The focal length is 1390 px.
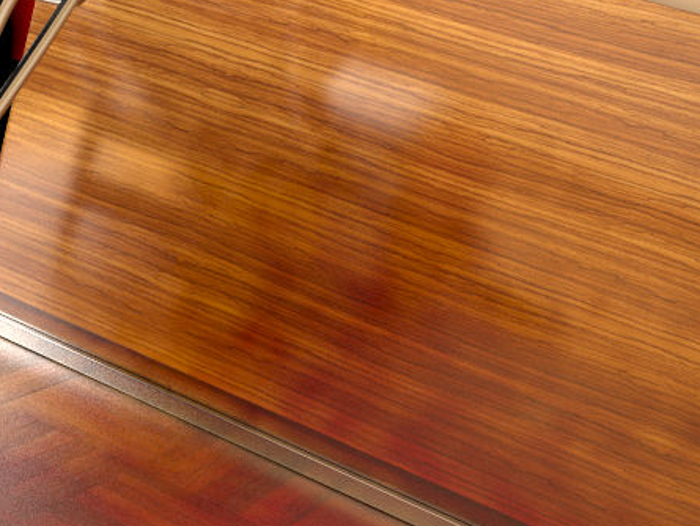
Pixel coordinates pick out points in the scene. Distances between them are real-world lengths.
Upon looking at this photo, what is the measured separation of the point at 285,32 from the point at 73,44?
42 centimetres

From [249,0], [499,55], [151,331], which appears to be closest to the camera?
[499,55]

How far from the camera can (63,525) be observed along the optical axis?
1.95 m

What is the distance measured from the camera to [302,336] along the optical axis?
2.33 meters

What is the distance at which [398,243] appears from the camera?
225 cm

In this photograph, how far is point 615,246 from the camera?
2125 mm

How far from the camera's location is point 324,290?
231 cm

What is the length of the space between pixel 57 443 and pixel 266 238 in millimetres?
481

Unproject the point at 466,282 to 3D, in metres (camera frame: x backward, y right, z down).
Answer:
(-2.22, 0.18, 0.03)

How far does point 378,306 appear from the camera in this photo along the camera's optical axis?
2274 millimetres

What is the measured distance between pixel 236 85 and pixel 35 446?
68 cm

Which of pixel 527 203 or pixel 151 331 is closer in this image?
pixel 527 203

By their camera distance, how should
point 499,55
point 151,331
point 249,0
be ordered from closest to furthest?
1. point 499,55
2. point 249,0
3. point 151,331

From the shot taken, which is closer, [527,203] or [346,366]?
[527,203]

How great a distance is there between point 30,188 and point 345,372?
2.22 ft

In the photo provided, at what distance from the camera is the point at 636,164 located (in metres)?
2.10

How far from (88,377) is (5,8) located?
895mm

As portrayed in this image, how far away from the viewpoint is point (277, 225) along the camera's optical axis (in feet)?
7.62

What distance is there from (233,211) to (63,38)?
1.48 feet

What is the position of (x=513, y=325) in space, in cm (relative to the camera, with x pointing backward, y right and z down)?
(-220, 25, 9)

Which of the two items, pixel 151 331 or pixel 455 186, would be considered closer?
pixel 455 186

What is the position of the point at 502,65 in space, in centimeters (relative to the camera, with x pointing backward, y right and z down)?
(-215, 23, -30)

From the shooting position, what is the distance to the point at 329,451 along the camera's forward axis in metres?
2.37
